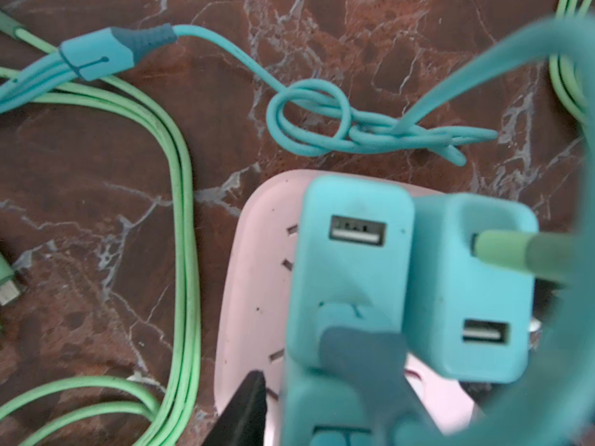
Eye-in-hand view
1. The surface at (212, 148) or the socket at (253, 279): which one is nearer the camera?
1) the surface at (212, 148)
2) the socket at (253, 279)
2)
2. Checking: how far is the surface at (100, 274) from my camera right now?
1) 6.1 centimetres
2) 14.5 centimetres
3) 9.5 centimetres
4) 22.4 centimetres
2)
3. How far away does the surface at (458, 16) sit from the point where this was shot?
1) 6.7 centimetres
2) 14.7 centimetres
2)
